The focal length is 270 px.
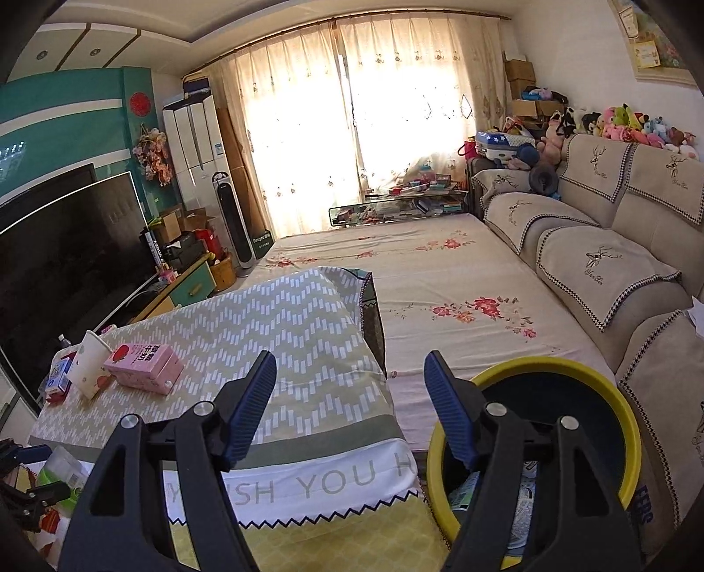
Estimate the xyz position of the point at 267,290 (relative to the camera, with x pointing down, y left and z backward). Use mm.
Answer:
(3, 114, -361)

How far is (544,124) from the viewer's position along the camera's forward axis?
1509 mm

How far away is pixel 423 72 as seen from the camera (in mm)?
1895

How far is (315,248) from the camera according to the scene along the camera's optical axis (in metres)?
2.077

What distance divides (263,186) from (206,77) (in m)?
1.357

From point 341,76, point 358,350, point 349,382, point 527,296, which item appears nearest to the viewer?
point 349,382

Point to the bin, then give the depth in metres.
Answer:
(565, 392), 0.222 metres

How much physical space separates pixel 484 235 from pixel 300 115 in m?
2.001

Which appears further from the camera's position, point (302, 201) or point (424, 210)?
point (302, 201)

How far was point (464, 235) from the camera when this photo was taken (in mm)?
1790

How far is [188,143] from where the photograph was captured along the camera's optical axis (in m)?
1.884

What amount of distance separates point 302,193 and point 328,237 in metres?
0.734

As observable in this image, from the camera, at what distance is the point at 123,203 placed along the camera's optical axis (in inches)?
53.55

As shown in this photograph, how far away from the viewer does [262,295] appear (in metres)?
0.356

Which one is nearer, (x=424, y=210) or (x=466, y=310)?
(x=466, y=310)

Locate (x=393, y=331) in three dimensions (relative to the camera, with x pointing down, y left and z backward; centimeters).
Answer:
(17.2, -17.4, -106.0)

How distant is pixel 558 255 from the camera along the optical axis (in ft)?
3.021

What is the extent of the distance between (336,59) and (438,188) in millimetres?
1617
